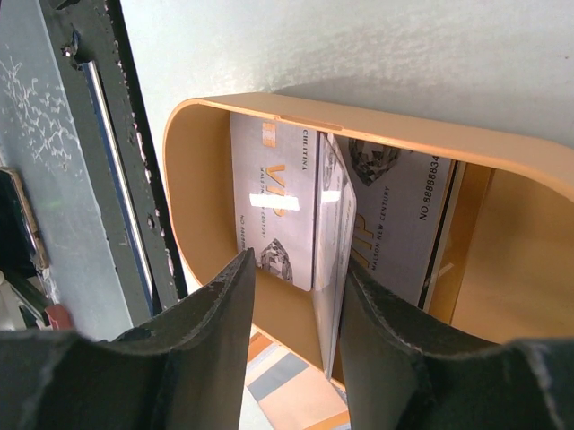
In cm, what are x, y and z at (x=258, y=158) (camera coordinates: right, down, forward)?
(-1.4, -2.8, 18.9)

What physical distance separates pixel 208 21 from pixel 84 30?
6.02 inches

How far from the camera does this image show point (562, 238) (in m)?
0.117

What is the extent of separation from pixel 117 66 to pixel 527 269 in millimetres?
290

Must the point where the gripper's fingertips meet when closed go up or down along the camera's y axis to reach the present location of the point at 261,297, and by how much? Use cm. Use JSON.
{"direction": "down", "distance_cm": 2.5}

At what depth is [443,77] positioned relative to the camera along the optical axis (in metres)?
0.132

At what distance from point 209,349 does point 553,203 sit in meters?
0.110

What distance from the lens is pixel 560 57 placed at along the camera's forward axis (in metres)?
0.107

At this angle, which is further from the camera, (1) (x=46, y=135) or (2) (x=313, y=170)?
(1) (x=46, y=135)

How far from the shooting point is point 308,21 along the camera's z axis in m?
0.164

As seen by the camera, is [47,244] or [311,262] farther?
[47,244]

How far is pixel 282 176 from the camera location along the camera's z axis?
182mm

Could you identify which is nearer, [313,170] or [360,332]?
[360,332]

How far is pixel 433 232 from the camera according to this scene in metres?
0.142

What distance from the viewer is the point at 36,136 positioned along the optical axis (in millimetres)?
471

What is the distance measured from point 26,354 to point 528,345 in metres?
0.042

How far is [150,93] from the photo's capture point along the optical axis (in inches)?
10.65

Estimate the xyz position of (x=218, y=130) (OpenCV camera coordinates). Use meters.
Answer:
(-0.035, -0.043, 0.197)

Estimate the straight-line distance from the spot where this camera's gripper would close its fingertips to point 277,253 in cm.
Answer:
5.4

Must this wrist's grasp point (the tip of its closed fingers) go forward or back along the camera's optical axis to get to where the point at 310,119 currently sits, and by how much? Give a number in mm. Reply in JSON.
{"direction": "back", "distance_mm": 25}

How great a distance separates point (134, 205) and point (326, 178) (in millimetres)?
236

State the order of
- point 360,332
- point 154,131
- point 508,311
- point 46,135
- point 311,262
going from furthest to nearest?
point 46,135 → point 154,131 → point 311,262 → point 508,311 → point 360,332

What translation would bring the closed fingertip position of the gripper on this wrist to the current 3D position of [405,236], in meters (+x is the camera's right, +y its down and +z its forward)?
(0.044, -0.009, 0.001)

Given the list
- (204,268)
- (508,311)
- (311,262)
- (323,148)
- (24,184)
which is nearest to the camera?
(508,311)

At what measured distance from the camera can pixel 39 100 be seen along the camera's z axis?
42.4 centimetres

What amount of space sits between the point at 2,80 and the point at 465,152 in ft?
1.973

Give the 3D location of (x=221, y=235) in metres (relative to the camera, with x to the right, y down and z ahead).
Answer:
(-0.037, 0.011, 0.221)
